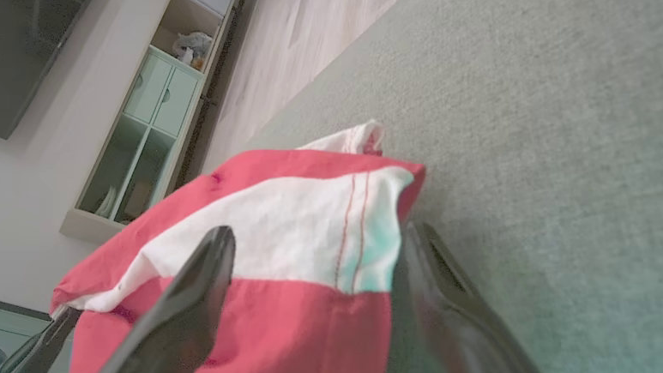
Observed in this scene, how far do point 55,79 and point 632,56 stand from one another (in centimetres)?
273.4

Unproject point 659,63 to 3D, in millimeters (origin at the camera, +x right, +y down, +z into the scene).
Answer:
(94, -35, 124)

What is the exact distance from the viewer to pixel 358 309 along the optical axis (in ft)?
0.417

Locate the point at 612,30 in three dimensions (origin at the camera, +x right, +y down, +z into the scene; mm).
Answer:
(91, -51, 141)

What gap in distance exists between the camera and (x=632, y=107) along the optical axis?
0.408 ft

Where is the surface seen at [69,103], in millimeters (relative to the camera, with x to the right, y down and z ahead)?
(-1448, -460, 2275)

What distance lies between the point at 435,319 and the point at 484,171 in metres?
0.091

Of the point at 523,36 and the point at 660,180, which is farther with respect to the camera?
the point at 523,36

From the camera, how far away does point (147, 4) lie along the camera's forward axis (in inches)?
109.00

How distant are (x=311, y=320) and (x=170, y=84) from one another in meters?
2.412

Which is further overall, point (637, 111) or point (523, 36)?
point (523, 36)

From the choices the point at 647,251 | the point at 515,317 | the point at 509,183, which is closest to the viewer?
the point at 647,251

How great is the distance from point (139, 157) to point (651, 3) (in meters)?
2.464

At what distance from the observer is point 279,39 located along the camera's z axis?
6.652ft

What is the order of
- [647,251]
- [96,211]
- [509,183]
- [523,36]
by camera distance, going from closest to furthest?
[647,251] < [509,183] < [523,36] < [96,211]

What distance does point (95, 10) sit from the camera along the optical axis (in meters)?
2.534

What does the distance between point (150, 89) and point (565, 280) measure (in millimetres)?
2392

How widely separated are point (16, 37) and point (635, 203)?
2756 millimetres

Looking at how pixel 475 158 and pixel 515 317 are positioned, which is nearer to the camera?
pixel 515 317

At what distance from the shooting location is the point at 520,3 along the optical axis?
18.5 centimetres

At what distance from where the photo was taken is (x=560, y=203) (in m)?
0.130

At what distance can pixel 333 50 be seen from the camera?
4.666ft

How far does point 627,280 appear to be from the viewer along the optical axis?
10.8 centimetres
